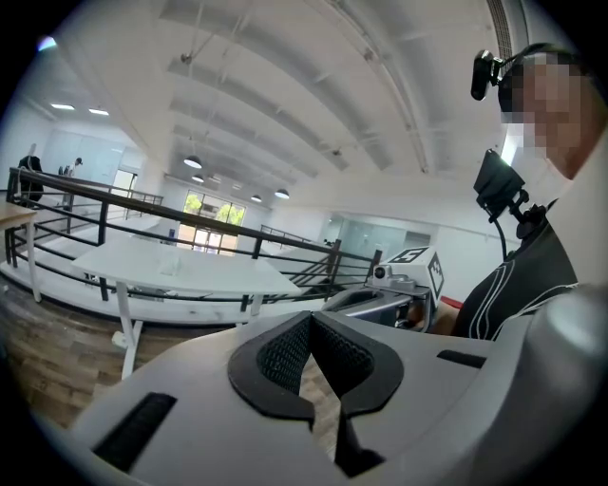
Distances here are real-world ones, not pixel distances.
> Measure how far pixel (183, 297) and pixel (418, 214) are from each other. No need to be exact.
~4.7 meters
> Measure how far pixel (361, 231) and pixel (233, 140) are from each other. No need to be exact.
~6.0 meters
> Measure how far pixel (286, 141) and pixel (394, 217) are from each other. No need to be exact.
~4.0 meters
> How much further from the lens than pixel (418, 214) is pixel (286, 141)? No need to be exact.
About 1.0 meters.
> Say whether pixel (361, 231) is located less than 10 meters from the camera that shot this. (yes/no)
Yes
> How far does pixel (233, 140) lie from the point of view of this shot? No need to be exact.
Approximately 4.1 meters.
